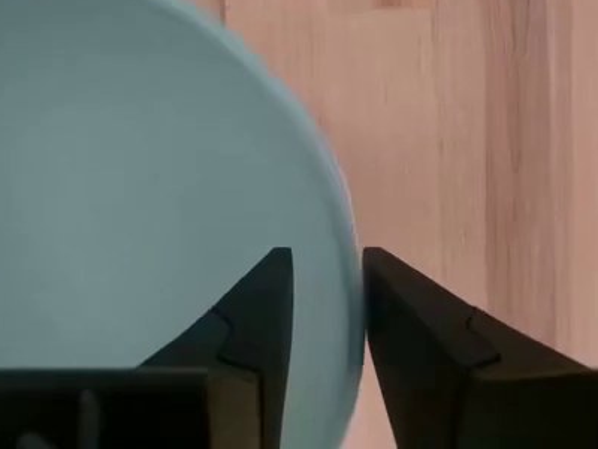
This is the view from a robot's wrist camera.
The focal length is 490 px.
[request] Is my end effector aligned on the mint green bowl near 74,159 inside 2 in? Return a boolean.
[reply] false
